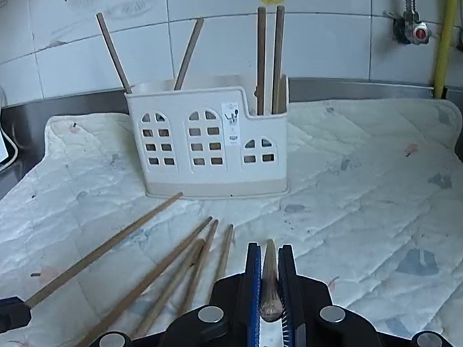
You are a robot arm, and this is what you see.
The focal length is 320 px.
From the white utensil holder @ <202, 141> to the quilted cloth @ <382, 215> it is 22.8 cm.
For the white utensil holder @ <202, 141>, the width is 18.8 cm.
